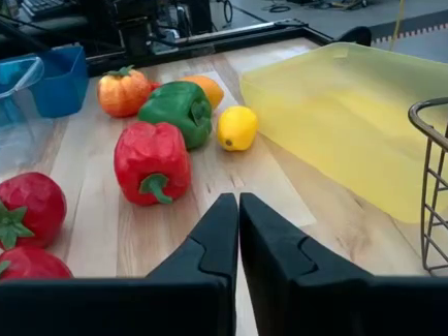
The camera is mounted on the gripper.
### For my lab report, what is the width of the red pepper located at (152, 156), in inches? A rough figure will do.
Roughly 3 in

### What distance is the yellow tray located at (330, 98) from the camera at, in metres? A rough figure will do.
Roughly 0.48 m

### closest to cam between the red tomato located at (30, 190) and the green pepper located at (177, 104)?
The red tomato

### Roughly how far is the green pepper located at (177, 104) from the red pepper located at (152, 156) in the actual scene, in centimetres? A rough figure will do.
Roughly 10 cm

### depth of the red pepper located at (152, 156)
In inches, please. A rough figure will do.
Roughly 12 in

